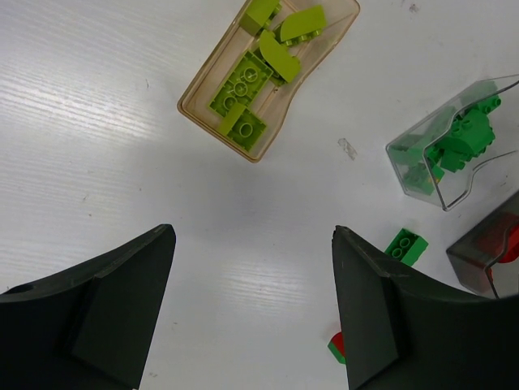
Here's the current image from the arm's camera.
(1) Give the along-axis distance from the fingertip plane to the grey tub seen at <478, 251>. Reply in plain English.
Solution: Something like 0.126 metres.
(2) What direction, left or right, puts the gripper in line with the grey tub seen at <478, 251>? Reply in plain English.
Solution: Should be right.
